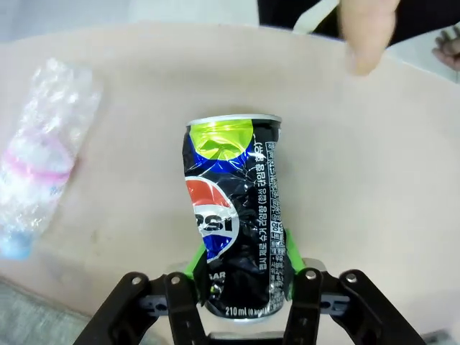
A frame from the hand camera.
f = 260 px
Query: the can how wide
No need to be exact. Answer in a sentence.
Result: Side to side, the width of the can is about 4 cm.
